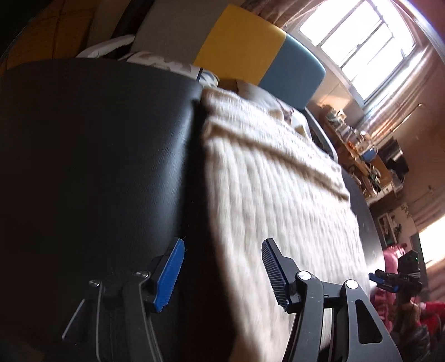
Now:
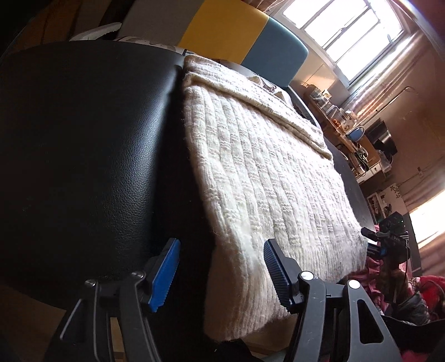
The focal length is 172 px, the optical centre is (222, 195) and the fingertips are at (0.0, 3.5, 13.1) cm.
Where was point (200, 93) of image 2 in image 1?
[222, 150]
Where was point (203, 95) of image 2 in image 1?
[226, 153]
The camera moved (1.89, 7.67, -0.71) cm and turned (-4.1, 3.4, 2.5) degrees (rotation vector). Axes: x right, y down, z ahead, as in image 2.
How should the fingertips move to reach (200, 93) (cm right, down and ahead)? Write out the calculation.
Match in image 1: (222, 150)
Lens distortion: too large to triangulate
Estimated depth ≈ 21.6 cm
Right of the camera ≈ -3.2 cm
Down from the camera ≈ -14.7 cm
Offset = (right, down, depth) - fingertips = (-3.2, -14.7, 21.6) - (0.0, 3.5, 13.1) = (-3.2, -18.2, 8.5) cm
Is that point where the fingertips would close? no
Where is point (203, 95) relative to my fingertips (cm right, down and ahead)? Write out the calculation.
Match in image 1: (226, 153)
Lens distortion: too large to triangulate
Estimated depth ≈ 21.7 cm
Right of the camera ≈ -2.7 cm
Down from the camera ≈ -14.4 cm
Offset = (right, down, depth) - fingertips = (-2.7, -14.4, 21.7) - (0.0, 3.5, 13.1) = (-2.7, -17.9, 8.6) cm
Is that point where the fingertips would close? no
